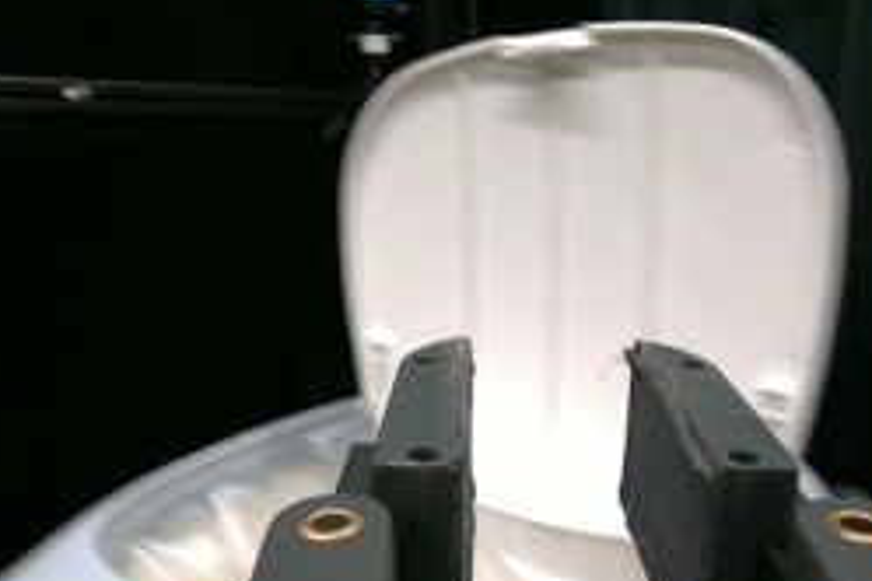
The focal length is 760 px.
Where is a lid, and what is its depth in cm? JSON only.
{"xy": [597, 169], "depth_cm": 22.7}
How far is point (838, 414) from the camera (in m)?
2.031
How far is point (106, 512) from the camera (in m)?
0.215
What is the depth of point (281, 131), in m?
1.208
